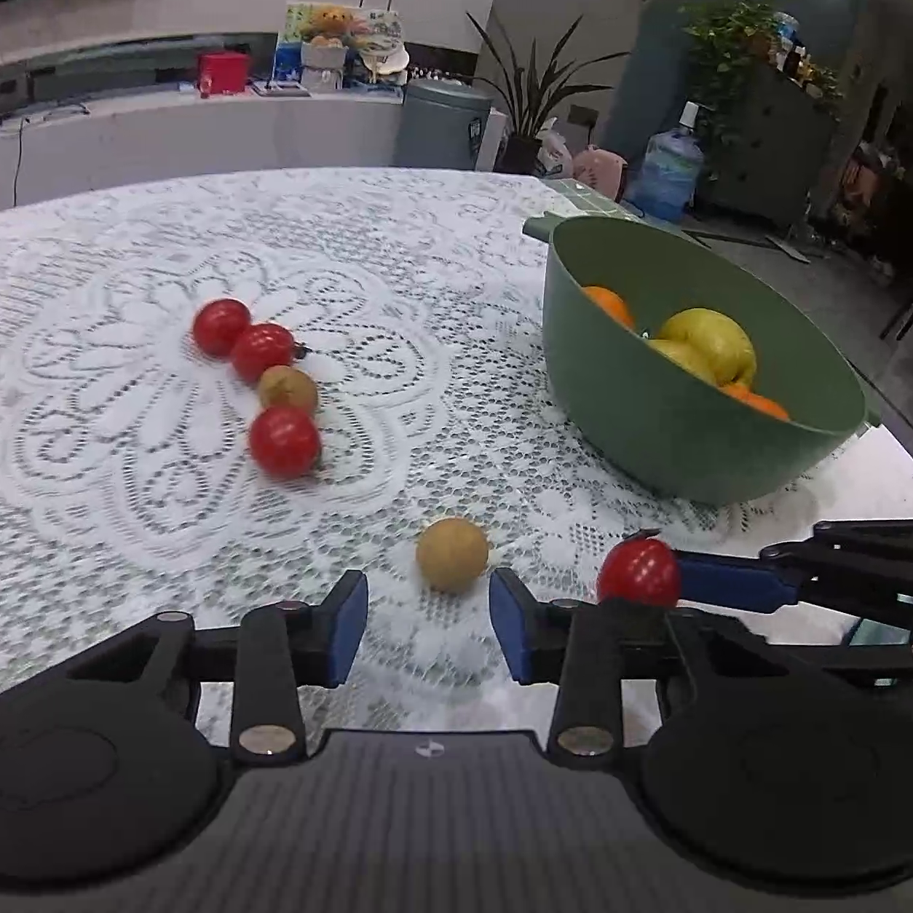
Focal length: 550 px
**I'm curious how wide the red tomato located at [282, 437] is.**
About 30 mm

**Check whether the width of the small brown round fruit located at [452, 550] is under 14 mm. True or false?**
False

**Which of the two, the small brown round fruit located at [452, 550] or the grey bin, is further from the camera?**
The grey bin

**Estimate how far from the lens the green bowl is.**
About 207 mm

